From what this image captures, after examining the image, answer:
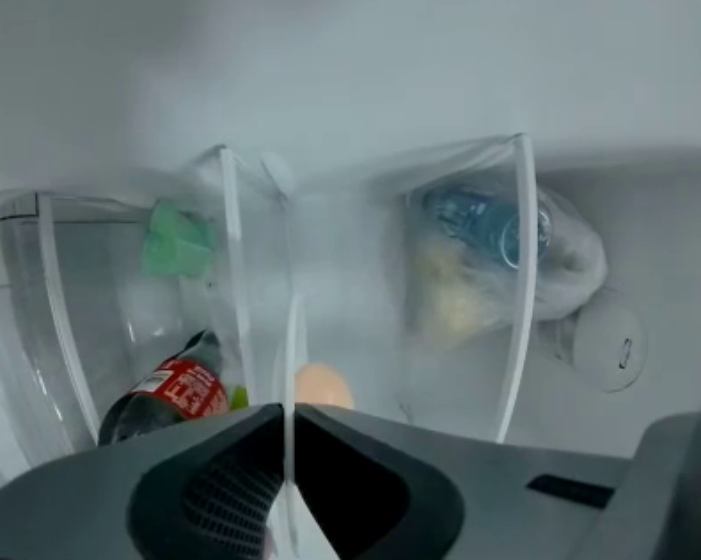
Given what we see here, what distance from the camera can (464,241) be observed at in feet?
0.994

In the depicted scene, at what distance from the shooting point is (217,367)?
302 mm

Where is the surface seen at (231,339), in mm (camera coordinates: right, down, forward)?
(-192, 100, 405)

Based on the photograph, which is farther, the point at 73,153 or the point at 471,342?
the point at 471,342

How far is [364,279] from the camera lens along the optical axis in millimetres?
464

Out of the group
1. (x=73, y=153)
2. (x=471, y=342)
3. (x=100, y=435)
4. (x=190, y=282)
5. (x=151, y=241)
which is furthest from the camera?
(x=471, y=342)

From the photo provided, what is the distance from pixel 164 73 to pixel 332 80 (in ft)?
0.204

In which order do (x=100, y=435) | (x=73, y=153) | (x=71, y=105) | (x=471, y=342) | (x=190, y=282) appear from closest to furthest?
(x=71, y=105), (x=73, y=153), (x=100, y=435), (x=190, y=282), (x=471, y=342)

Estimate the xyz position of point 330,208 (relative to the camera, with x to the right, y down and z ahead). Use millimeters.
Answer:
(-30, -118, 432)

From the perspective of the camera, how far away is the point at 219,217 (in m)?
0.376

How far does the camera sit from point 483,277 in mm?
343

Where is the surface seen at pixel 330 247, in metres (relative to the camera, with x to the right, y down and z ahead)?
(-0.032, -0.055, 0.446)

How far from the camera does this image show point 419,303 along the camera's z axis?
1.460ft

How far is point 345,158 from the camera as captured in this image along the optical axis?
0.217m

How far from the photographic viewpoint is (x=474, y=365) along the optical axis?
49.6 centimetres

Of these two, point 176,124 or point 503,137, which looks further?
point 503,137

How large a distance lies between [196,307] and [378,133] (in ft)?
1.260

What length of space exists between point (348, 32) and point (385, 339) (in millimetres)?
467

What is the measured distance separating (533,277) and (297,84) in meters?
0.191

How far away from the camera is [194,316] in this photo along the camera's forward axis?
0.394 m

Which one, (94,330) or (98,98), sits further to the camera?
(94,330)

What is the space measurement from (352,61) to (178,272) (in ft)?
1.119
